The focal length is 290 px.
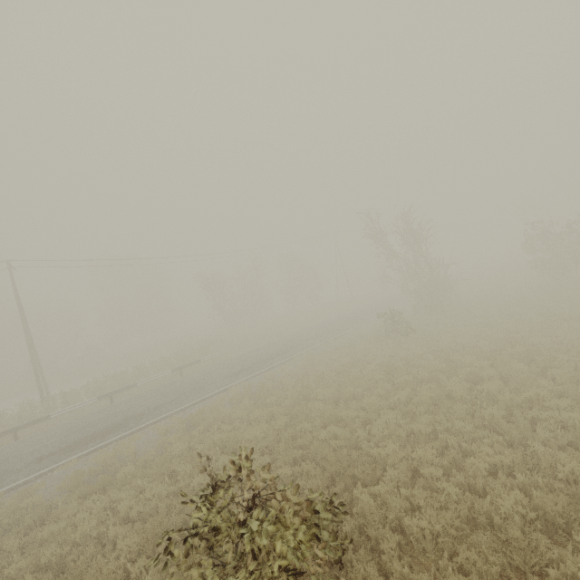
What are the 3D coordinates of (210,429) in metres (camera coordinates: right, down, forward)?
(-3.38, 5.92, 12.34)

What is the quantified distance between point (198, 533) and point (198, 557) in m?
0.42

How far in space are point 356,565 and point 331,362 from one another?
13.2m

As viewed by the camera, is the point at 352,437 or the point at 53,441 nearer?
the point at 352,437

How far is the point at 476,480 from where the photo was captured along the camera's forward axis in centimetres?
648

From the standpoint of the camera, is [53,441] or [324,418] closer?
[324,418]

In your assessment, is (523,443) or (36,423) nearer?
(523,443)

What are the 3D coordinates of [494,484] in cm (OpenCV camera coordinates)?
(450, 428, 639)

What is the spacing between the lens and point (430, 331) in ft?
61.9

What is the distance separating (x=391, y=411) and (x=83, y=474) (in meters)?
11.1

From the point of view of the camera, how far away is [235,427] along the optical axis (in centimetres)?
1193

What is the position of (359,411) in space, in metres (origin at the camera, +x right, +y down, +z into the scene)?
(2.69, 4.73, 11.24)

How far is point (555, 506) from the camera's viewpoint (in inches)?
212

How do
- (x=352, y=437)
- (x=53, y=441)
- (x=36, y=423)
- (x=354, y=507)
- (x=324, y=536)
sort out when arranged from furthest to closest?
(x=36, y=423) → (x=53, y=441) → (x=352, y=437) → (x=354, y=507) → (x=324, y=536)

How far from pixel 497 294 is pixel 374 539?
2564 centimetres

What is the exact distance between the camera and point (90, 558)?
6.95 m

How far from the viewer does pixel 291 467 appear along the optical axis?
29.3ft

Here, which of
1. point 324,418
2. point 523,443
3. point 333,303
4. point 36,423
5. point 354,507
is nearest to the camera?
point 354,507

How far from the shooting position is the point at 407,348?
54.4 feet

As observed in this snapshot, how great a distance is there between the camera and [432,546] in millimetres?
5398

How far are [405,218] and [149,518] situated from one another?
82.4ft
